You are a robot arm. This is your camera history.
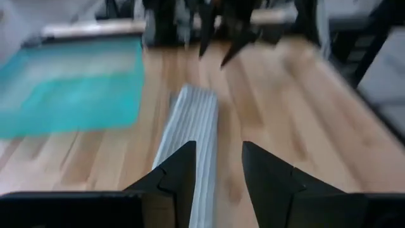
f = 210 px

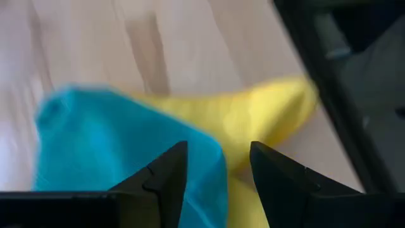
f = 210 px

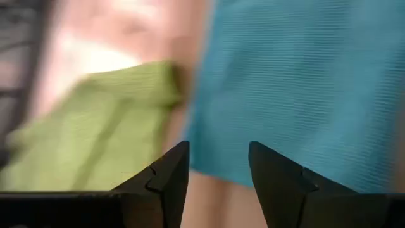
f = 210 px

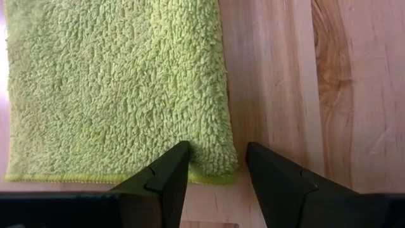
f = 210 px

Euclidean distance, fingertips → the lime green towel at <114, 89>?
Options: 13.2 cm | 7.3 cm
7.3 cm

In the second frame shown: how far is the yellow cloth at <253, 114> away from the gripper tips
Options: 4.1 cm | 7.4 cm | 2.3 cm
4.1 cm

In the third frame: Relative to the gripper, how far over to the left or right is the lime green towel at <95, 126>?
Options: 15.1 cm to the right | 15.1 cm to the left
15.1 cm to the left

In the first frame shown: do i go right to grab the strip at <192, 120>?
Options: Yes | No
No

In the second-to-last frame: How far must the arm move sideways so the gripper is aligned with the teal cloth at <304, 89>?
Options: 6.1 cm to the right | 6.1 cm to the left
6.1 cm to the right

